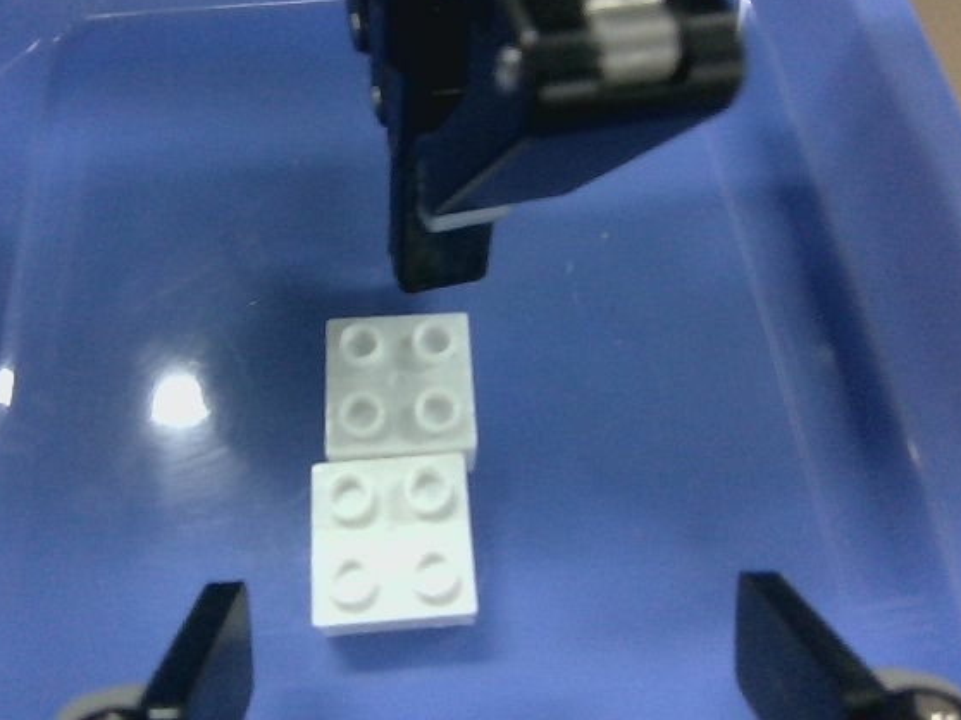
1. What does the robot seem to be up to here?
It seems to be handling toy building bricks, though the exact goal isn't clear.
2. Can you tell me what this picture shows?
Two pale toy building bricks, each with four studs, sit next to each other on a shiny blue surface with raised sides, with dark mechanical parts at the top and bottom corners of the view.
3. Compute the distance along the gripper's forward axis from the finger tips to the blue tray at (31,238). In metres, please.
0.061 m.
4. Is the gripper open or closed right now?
It looks open, with the dark tips at the lower corners spread wide apart.
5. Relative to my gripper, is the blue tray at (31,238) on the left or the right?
Left.
